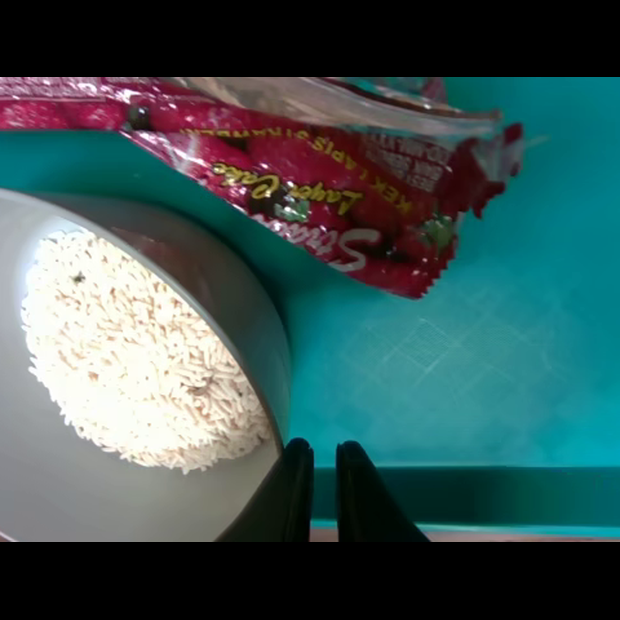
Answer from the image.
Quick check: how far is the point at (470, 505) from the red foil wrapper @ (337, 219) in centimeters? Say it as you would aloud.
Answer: Ten centimetres
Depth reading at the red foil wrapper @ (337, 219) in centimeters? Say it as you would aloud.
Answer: Ten centimetres
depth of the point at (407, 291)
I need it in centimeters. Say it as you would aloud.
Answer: Ten centimetres
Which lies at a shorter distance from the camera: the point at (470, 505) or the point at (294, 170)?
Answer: The point at (294, 170)
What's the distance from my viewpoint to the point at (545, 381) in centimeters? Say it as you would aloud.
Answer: Twelve centimetres
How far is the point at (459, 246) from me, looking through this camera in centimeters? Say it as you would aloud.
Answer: Eleven centimetres
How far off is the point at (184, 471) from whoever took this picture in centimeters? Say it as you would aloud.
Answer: Fifteen centimetres
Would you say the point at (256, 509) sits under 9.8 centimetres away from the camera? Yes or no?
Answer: Yes
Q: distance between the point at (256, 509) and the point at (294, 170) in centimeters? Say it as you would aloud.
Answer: Seven centimetres
